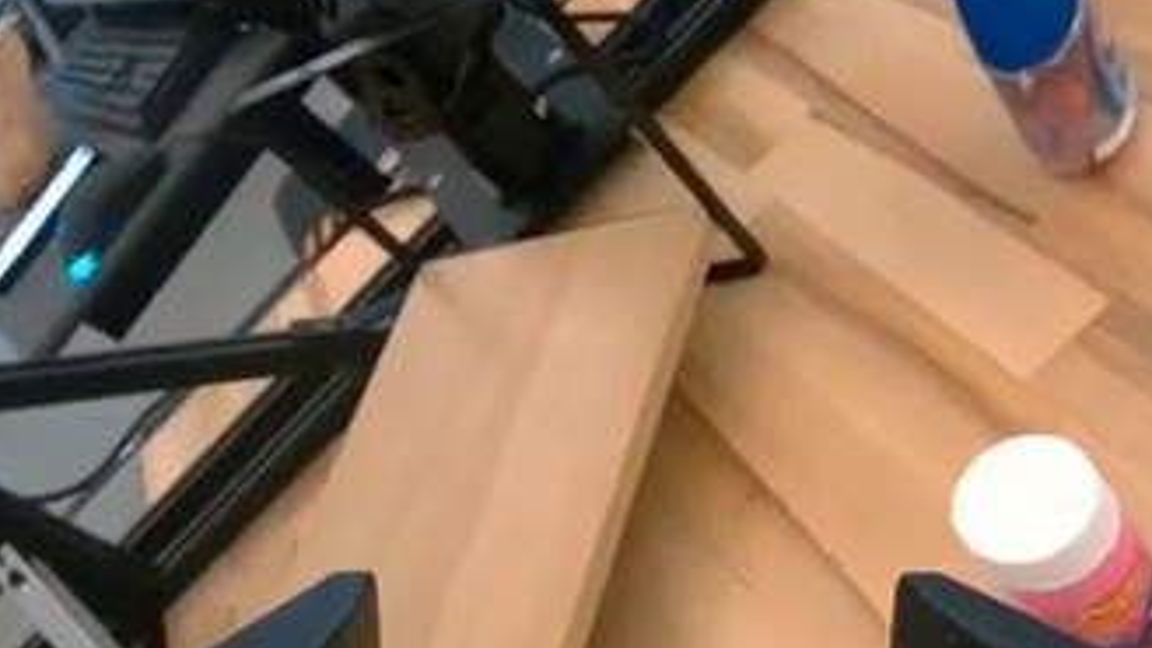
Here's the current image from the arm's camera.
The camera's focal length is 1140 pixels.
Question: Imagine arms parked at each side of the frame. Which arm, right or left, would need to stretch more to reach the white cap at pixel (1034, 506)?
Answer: left

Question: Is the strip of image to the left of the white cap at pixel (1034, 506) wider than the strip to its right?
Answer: yes

